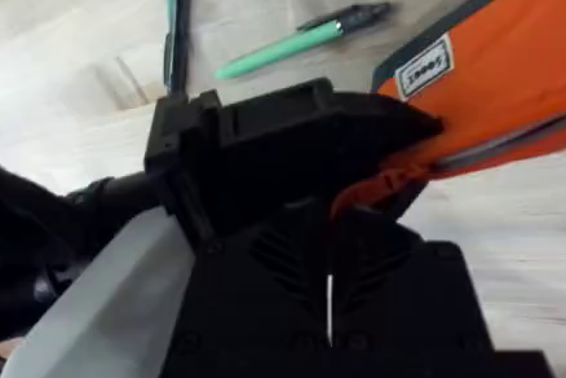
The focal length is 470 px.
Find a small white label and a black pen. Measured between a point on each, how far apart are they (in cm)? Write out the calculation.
Small white label: at (425, 70), depth ≈ 23.9 cm
Black pen: at (177, 18), depth ≈ 33.7 cm
Gap in the image plane ≈ 16.7 cm
Depth gap = 33.7 - 23.9 = 9.8 cm
Straight-line distance = √(gap in the image plane² + depth gap²) = √(16.7² + 9.8²) = 19.4 cm
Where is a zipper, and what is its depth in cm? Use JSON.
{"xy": [367, 189], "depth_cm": 20.6}
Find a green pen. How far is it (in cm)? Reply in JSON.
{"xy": [288, 43], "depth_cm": 30.9}
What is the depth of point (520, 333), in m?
0.394
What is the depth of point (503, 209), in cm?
32.7
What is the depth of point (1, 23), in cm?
42.6
